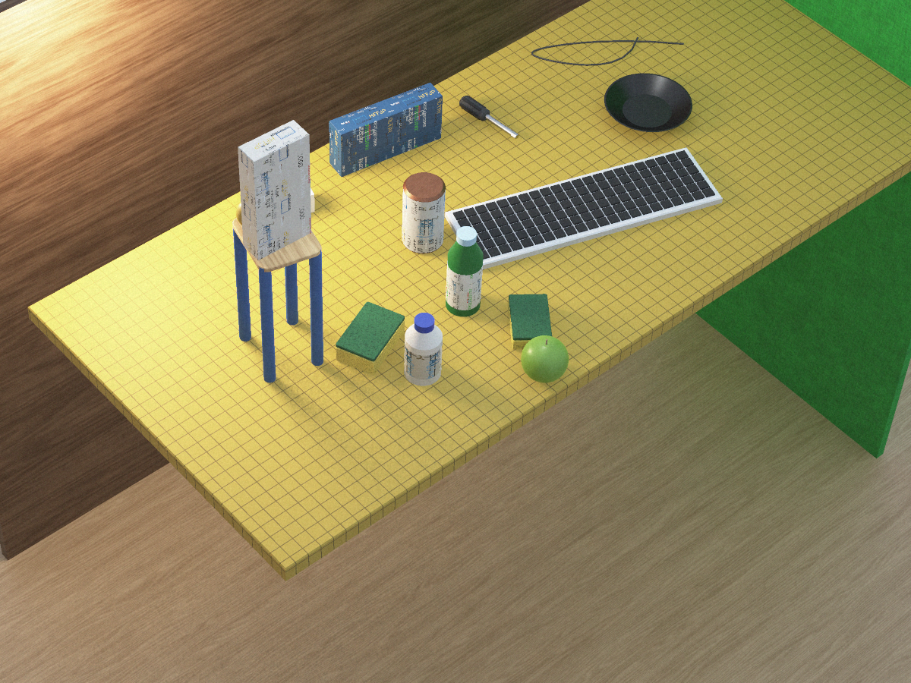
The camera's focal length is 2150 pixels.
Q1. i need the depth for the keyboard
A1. About 3.47 m.

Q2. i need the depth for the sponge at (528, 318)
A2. About 3.28 m.

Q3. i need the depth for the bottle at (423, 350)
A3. About 3.16 m.

